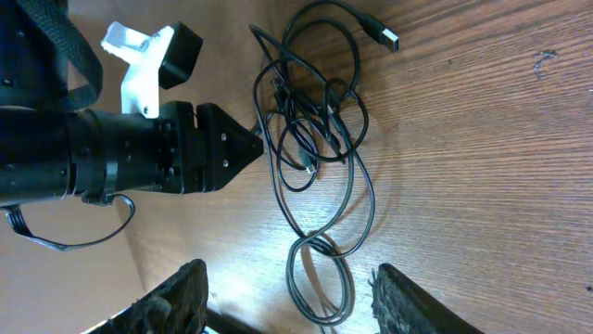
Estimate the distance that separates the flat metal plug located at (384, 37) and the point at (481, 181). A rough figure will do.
11 centimetres
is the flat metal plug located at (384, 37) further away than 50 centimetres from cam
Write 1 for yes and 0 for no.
0
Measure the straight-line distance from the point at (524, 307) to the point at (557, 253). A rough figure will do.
4 centimetres
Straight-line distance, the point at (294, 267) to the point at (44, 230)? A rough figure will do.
72 centimetres
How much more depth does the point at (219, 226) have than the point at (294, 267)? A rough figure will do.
10 centimetres
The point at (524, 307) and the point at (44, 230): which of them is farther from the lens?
the point at (44, 230)
